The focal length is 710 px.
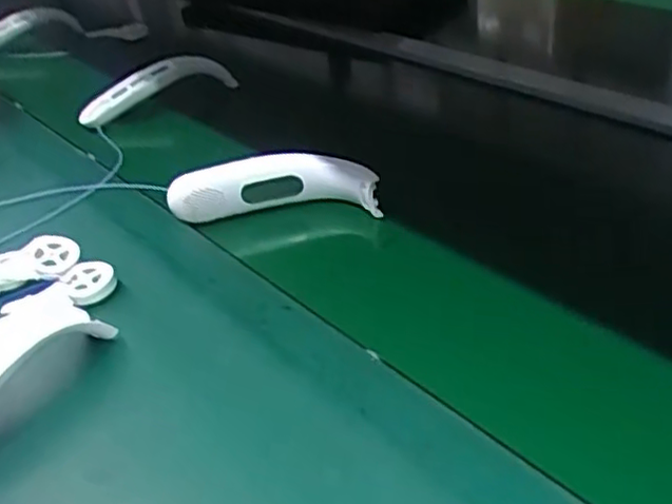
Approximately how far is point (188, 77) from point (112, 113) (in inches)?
4.43

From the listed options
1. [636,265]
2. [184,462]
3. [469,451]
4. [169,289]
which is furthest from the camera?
[636,265]

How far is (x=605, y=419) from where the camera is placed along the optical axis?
1.622 ft

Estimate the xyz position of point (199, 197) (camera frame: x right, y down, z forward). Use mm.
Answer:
(-128, -51, 670)

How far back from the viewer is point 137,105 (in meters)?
0.950

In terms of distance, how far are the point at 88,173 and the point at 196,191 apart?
0.748 ft

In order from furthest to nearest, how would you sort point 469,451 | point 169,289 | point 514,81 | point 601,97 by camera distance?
point 514,81, point 601,97, point 169,289, point 469,451

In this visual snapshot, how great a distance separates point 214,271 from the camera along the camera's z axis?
61.8 centimetres

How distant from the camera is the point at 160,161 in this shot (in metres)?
0.915

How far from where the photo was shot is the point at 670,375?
459 millimetres

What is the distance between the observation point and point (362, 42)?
101.8 cm

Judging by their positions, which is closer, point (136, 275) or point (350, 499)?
point (350, 499)

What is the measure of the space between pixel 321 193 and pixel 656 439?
36.3 cm

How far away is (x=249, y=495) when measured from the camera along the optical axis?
1.437 feet

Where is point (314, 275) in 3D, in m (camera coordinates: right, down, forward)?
(-0.021, 0.024, 0.703)

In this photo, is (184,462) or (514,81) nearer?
(184,462)

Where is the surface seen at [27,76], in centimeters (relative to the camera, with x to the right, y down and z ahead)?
(-49.1, -28.0, 114.5)

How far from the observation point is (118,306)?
1.991ft

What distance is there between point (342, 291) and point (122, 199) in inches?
9.99

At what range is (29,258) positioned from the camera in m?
0.638

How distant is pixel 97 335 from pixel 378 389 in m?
0.232

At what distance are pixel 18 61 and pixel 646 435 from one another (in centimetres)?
111.5

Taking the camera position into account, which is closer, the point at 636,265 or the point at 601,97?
the point at 601,97
